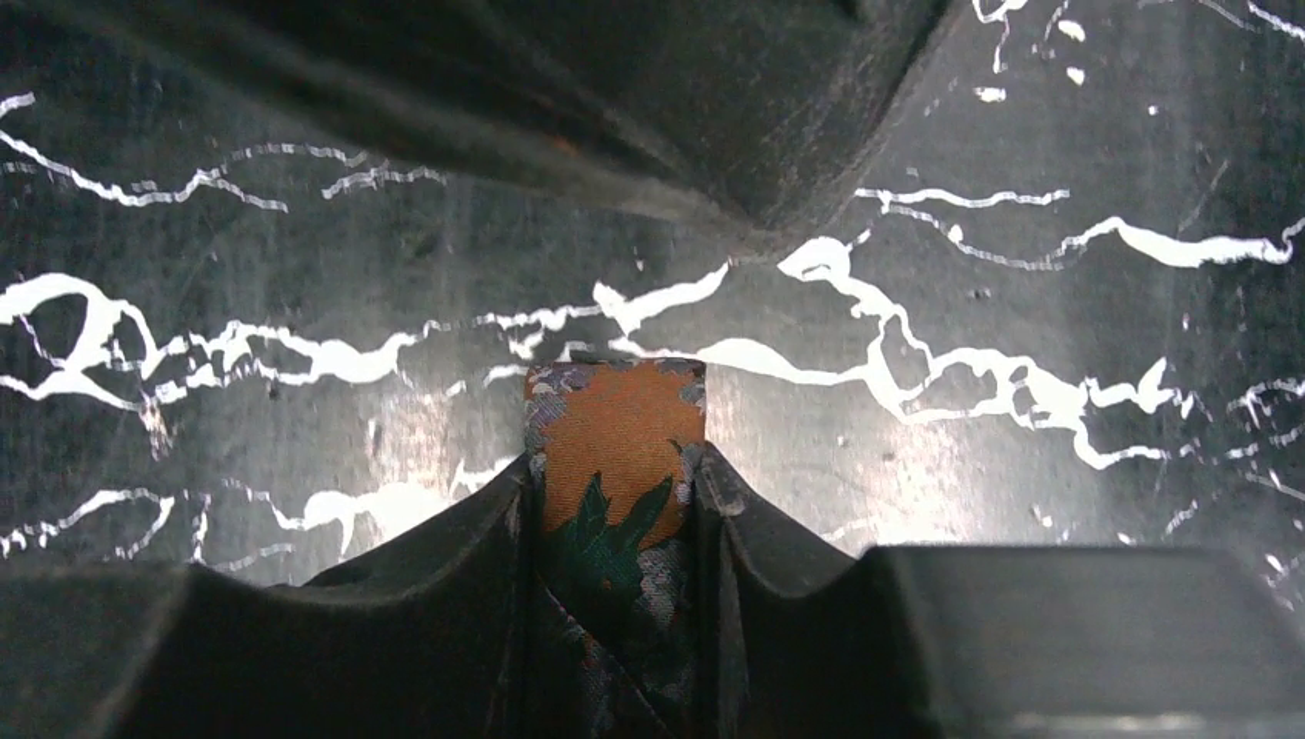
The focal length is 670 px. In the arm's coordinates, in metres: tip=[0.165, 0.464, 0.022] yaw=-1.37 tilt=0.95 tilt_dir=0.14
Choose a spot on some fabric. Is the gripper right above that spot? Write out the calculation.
Fabric: at (613, 414)
Going straight down, the gripper lands at: (618, 455)
Offset right in the image ≈ -0.002 m
Offset up in the image ≈ 0.009 m
Image right, in the arm's axes = (cos(yaw), sin(yaw)) = (cos(-1.37), sin(-1.37)) = (0.199, -0.980)
Image up, in the arm's axes = (-sin(yaw), cos(yaw)) = (0.980, 0.199)
Move = offset right · image right + offset up · image up = -0.002 · (0.199, -0.980) + 0.009 · (0.980, 0.199) = (0.008, 0.004) m
New position = tip + move = (0.165, 0.464) + (0.008, 0.004) = (0.173, 0.468) m
Length of the move = √(0.008² + 0.004²) = 0.009 m
Lined up (within 0.02 m)? 0.009 < 0.02, so yes
